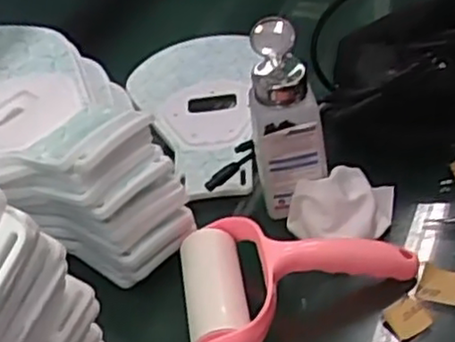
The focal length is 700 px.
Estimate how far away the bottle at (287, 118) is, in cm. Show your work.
Opposite edges: (259, 20), (285, 217)
Physical size ≈ 15.9 cm
Size in the image = √((285 - 259)² + (217 - 20)²) = 199 px
Distance = focal length × physical size / size in the image = 700 × 15.9 / 199 = 55.9 cm
